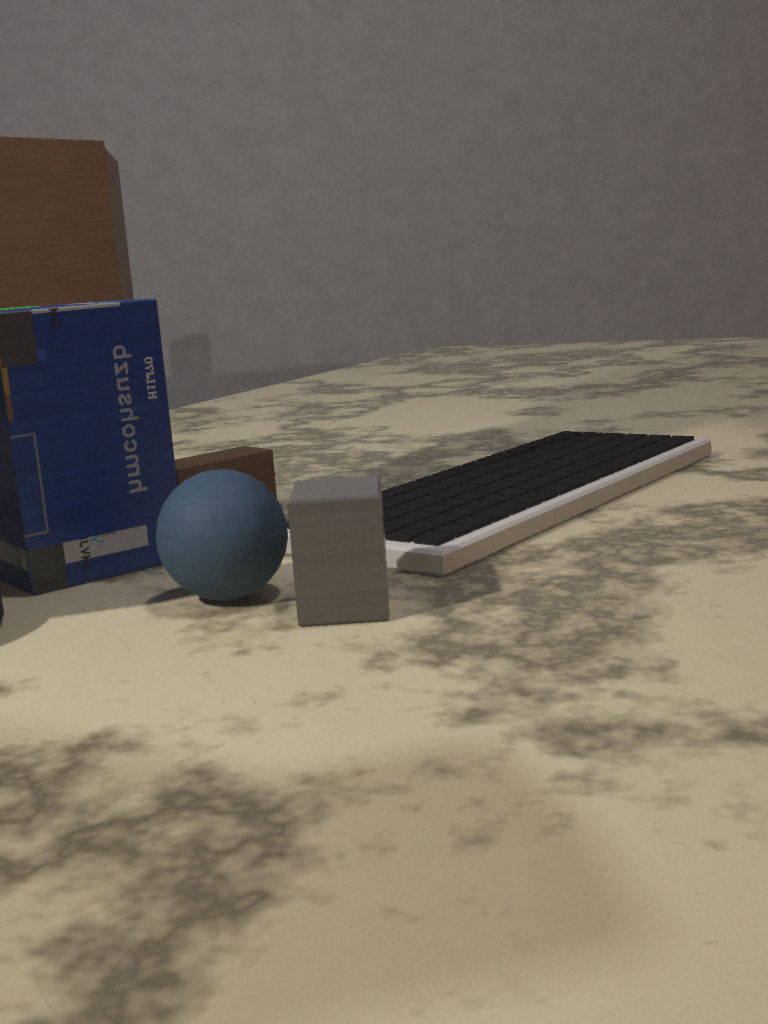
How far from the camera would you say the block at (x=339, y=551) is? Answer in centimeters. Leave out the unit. 53.1
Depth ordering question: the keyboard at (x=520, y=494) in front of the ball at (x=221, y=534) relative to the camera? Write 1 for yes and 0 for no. 0
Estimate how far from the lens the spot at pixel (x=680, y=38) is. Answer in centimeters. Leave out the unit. 407.9
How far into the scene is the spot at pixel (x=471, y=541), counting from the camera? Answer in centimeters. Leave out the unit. 62.3
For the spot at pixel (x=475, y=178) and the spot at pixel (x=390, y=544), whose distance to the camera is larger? spot at pixel (x=475, y=178)
